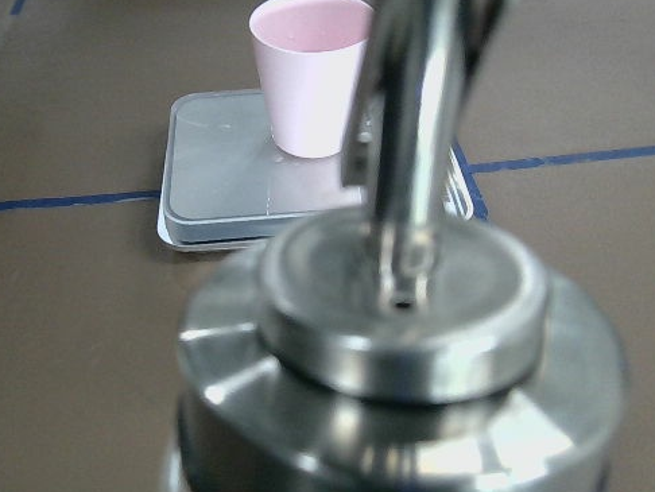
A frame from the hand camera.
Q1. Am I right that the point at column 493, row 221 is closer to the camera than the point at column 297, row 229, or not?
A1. nope

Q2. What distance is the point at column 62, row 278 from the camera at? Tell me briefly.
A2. 39.7 centimetres, roughly.

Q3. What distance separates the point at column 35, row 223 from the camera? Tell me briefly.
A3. About 43.4 centimetres from the camera.

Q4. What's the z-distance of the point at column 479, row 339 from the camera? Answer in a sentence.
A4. That's 15.3 centimetres.

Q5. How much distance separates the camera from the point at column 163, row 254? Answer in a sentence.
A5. The point at column 163, row 254 sits about 41.2 centimetres away.

